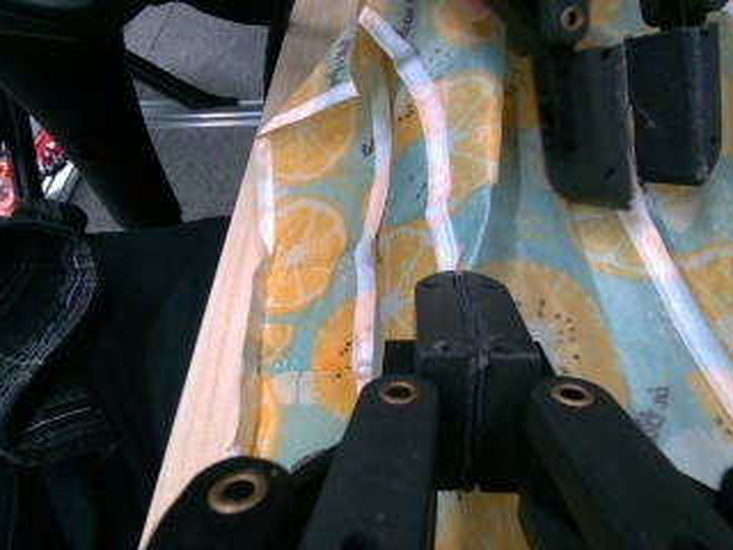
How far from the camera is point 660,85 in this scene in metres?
0.129

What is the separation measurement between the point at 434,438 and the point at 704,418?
0.082 metres

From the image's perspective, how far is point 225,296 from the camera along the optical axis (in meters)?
0.216

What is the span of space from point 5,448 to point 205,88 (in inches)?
45.85

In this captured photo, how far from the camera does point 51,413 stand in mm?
233

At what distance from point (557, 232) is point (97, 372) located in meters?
0.233

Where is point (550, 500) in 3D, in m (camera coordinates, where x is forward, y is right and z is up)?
(0.061, 0.023, -0.029)

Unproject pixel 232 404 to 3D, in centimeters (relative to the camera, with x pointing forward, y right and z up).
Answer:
(19.1, -5.0, -4.9)

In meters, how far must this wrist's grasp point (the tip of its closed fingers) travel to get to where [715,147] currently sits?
0.088

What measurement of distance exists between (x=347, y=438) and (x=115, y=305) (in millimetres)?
256

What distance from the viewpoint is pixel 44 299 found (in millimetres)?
247

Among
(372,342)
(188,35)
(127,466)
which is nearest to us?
(372,342)

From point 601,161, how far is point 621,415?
0.057 m

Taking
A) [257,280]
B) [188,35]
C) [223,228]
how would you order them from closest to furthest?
[257,280], [223,228], [188,35]

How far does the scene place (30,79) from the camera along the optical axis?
1.072 feet

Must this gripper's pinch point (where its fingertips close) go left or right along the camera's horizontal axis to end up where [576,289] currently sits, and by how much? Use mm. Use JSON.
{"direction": "right", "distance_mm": 37}

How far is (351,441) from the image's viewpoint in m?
0.061

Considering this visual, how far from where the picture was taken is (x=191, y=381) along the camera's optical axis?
0.653 feet

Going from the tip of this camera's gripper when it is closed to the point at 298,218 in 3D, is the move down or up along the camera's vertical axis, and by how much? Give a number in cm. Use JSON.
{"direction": "up", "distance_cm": 3.1}

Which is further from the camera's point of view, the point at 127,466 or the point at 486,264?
the point at 127,466

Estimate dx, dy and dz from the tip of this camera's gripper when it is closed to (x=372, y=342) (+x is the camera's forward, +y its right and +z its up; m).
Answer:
(0.070, -0.016, -0.018)

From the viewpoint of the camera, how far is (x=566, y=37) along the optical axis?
0.301ft

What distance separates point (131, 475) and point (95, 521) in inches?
0.99

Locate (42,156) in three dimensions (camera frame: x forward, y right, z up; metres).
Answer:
(1.063, -0.656, 0.240)

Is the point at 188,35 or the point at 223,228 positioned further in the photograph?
the point at 188,35

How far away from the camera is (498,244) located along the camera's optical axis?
0.381 feet

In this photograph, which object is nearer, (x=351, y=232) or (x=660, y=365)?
(x=660, y=365)
